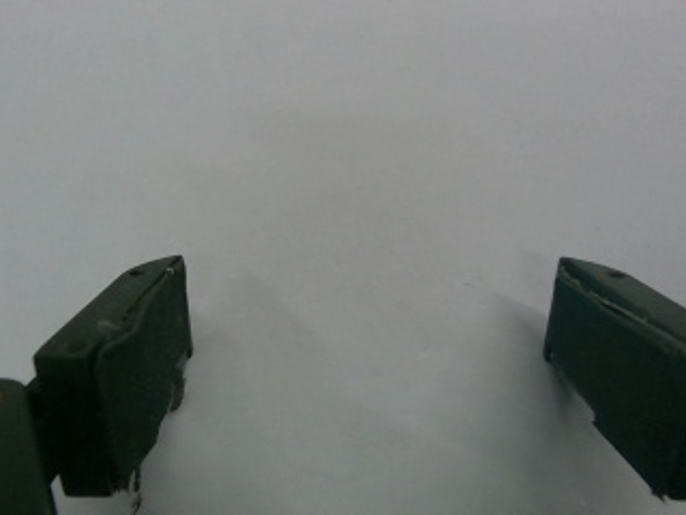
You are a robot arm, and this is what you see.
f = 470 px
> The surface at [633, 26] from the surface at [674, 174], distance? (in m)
They're about 0.065m apart.
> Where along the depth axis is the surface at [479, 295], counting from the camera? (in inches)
It's 4.5in away.
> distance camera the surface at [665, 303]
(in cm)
7.2cm from the camera.
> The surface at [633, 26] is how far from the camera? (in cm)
16.8cm or so.
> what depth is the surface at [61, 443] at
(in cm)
Looks like 6.0cm.
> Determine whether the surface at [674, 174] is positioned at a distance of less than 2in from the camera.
Nope.
